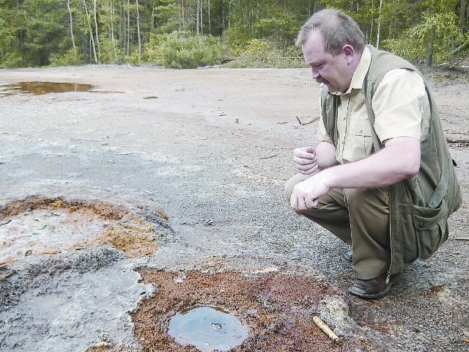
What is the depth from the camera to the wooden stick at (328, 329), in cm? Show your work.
Edges: (312, 317), (340, 342)
Actual size across the view ~ 15.9 cm
Size in the image = sqrt((340 - 312)**2 + (342 - 317)**2) = 38 px
Focal length ~ 440 px
Distance from the camera = focal length * actual size / size in the image = 440 * 15.9 / 38 = 184.1 cm
